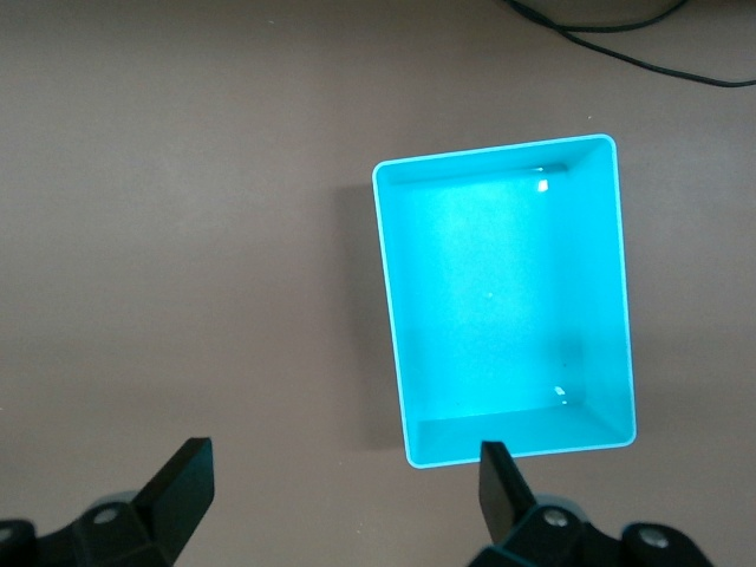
Which way should you move, and how far in each direction, so you point directly at the turquoise bin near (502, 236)? (Unit: cm) A rough figure will do. Leave out the unit. Count left and up as positive.
=> (-16, 7)
How deep is the turquoise bin relative to the fingertips, in the gripper's pointing direction? (Unit: cm) A rough figure will do. Leave out the unit.
=> 40
